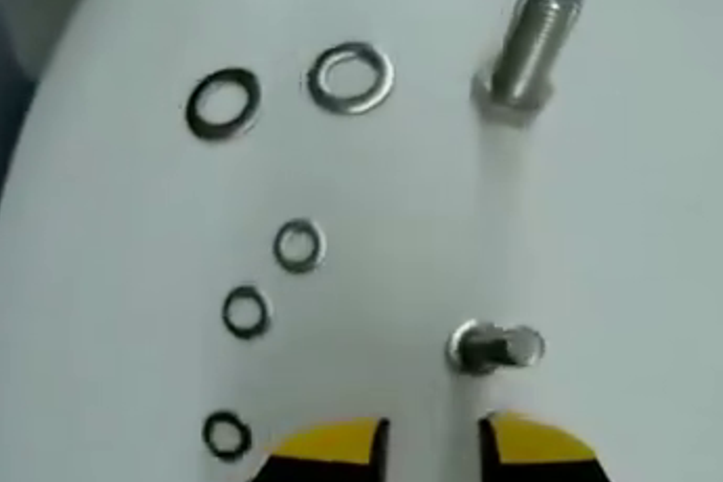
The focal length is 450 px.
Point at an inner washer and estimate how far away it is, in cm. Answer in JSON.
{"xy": [298, 227], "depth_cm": 15.8}
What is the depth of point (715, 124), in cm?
18.3
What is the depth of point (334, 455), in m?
0.084
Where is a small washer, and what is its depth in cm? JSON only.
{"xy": [363, 101], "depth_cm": 17.3}
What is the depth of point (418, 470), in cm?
13.6
